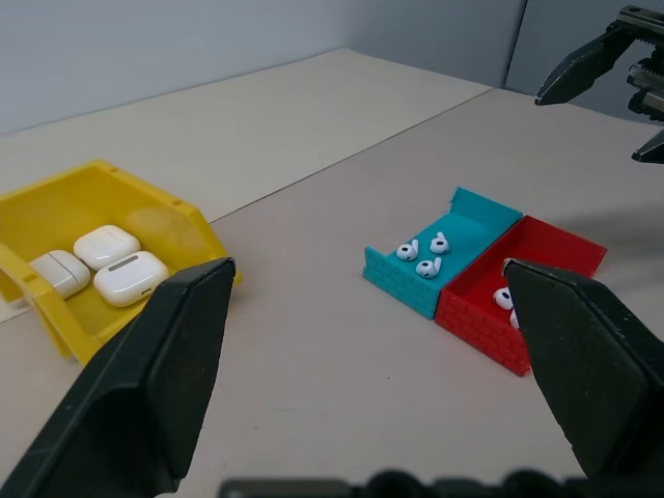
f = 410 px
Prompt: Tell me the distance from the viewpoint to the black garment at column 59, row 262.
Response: No black garment in this image.

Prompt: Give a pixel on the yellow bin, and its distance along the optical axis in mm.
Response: column 198, row 233, 280 mm

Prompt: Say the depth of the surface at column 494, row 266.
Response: 341 mm.

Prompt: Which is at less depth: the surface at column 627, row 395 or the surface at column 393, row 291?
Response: The surface at column 627, row 395.

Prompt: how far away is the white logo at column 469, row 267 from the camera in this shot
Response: Not visible.

